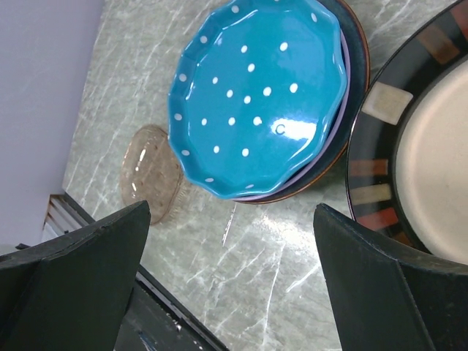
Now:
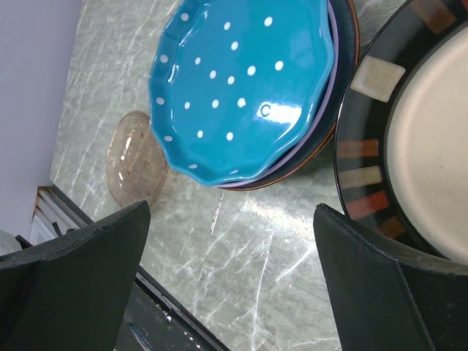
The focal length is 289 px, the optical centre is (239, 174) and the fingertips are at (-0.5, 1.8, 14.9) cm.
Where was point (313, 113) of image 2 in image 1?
[326, 133]
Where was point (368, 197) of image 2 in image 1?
[378, 213]
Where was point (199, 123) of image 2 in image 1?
[215, 139]
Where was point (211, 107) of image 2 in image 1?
[228, 124]
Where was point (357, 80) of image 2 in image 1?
[368, 103]
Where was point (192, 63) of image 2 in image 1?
[210, 82]
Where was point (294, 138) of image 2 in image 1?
[308, 156]
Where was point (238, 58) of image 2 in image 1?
[254, 80]
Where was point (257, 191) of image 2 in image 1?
[268, 205]
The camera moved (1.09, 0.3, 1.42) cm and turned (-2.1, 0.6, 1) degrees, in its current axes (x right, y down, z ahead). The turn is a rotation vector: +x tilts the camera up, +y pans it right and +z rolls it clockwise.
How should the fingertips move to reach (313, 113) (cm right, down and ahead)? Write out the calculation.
Match in image 1: (326, 133)
Lens distortion: small
With the camera's turn undone = (326, 133) rotated by (2.1, -0.6, -1) degrees = (322, 121)
Disparity in x = 322 - 313 = 9 px, too small to triangulate
Depth by eye ≈ 19.9 cm
Right of the camera = (x - centre x) * depth / focal length = (313 - 239) * 19.9 / 289 = 5.1 cm
Down from the camera = (y - centre y) * depth / focal length = (113 - 174) * 19.9 / 289 = -4.2 cm
From the fingertips = (right, down, depth) - fingertips = (5.1, -4.2, 19.9) - (-0.5, 1.8, 14.9) = (5.6, -6.0, 5.0) cm
Would the fingertips close on that exact spot? no
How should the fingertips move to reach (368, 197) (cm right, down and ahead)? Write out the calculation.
Match in image 1: (378, 213)
Lens distortion: small
With the camera's turn undone = (378, 213) rotated by (2.1, -0.6, -1) degrees = (374, 200)
Disparity in x = 374 - 368 = 6 px, too small to triangulate
Depth by eye ≈ 18.9 cm
Right of the camera = (x - centre x) * depth / focal length = (368 - 239) * 18.9 / 289 = 8.4 cm
Down from the camera = (y - centre y) * depth / focal length = (197 - 174) * 18.9 / 289 = 1.5 cm
From the fingertips = (right, down, depth) - fingertips = (8.4, 1.5, 18.9) - (-0.5, 1.8, 14.9) = (8.9, -0.3, 4.0) cm
Would the fingertips close on that exact spot? no
